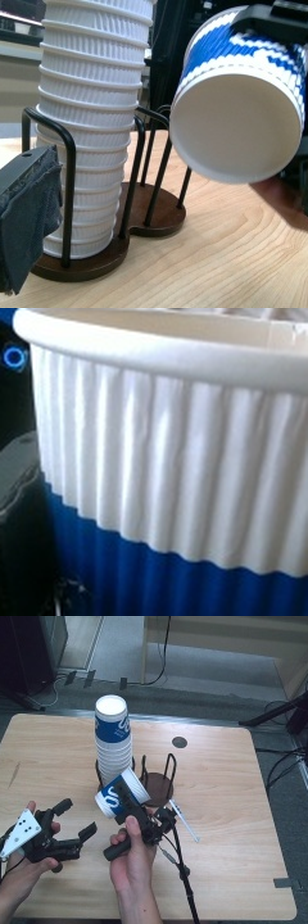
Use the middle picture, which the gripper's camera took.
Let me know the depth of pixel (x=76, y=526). About 6.8 cm
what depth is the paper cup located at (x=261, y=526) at About 5.5 cm
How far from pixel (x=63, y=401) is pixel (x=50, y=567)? About 3.4 cm
